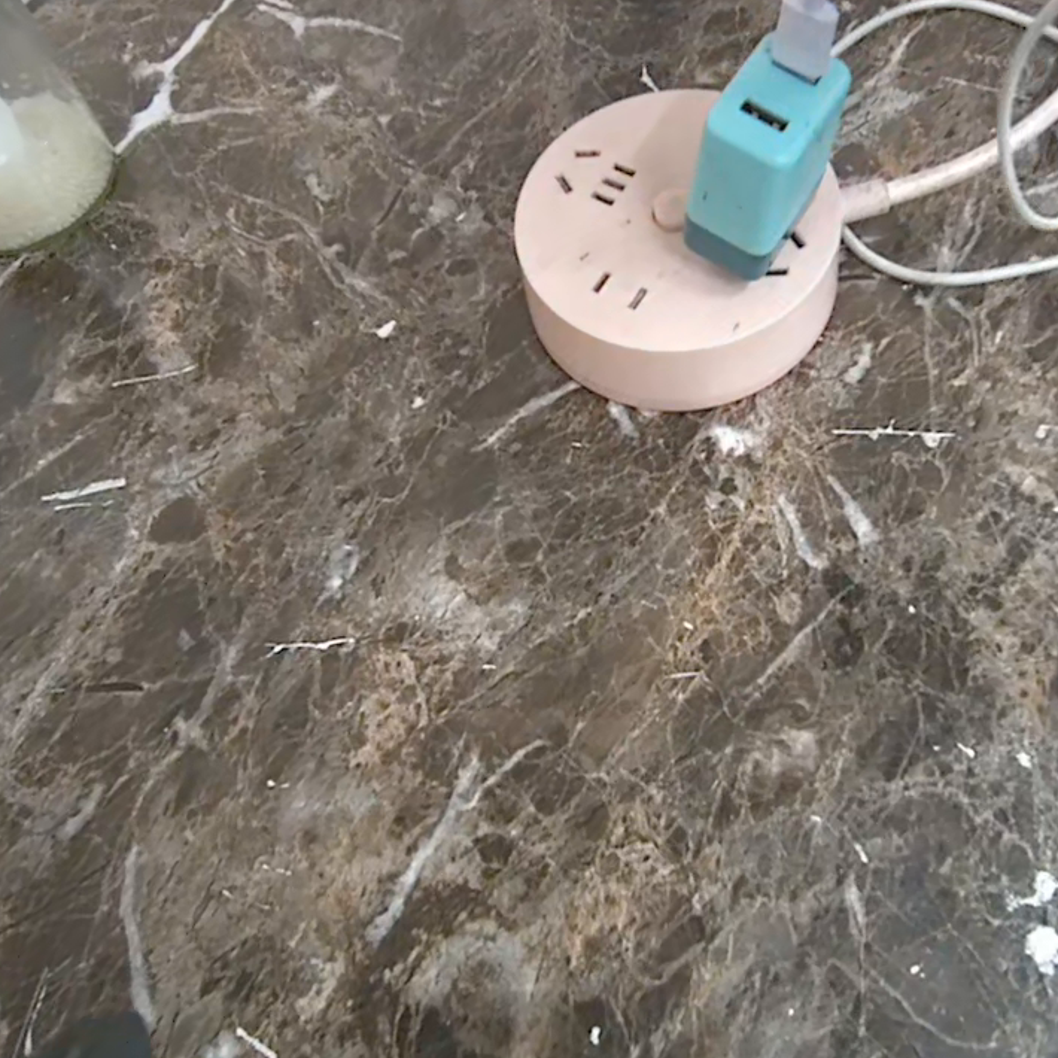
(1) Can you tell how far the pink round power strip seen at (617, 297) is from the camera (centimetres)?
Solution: 29.3
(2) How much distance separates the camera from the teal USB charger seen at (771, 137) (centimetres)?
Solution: 24.6
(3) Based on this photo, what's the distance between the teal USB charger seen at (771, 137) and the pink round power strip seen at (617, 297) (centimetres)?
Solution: 6.7
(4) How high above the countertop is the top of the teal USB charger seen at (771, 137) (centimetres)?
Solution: 8.2
